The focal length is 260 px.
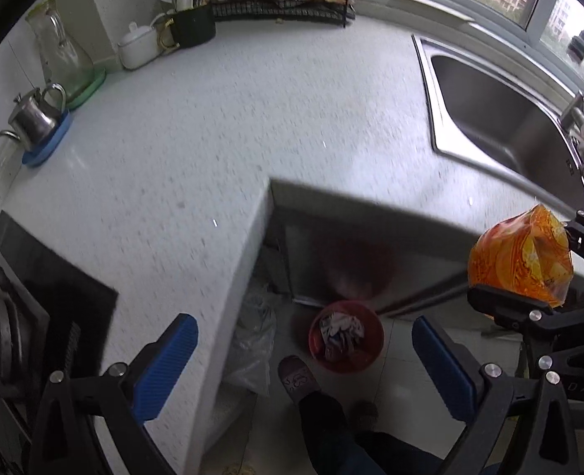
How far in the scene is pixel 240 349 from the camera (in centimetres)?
72.3

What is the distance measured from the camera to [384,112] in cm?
25.4

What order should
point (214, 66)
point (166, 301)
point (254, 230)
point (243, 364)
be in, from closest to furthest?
point (166, 301) → point (254, 230) → point (214, 66) → point (243, 364)

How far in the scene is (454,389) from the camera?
2.46 inches

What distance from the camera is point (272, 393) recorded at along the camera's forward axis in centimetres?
79.6

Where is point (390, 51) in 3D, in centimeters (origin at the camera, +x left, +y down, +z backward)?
(-16.7, -32.6, -33.1)

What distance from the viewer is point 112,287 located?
178 millimetres

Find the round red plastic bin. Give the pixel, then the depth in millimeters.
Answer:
(346, 336), 763 millimeters

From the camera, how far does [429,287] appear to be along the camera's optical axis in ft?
1.408

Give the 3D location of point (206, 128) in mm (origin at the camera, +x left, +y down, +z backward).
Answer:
(93, -117, -246)

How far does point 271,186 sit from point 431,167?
0.526 feet

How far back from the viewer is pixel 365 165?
0.725ft

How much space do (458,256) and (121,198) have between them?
36.7cm

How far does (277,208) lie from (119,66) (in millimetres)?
473

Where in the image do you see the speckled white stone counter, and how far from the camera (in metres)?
[200,137], 0.240 metres

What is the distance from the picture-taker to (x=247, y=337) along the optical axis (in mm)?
749

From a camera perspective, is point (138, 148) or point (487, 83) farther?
point (487, 83)

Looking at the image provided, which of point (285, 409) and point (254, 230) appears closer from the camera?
point (254, 230)

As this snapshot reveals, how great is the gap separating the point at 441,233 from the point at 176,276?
24.0 centimetres
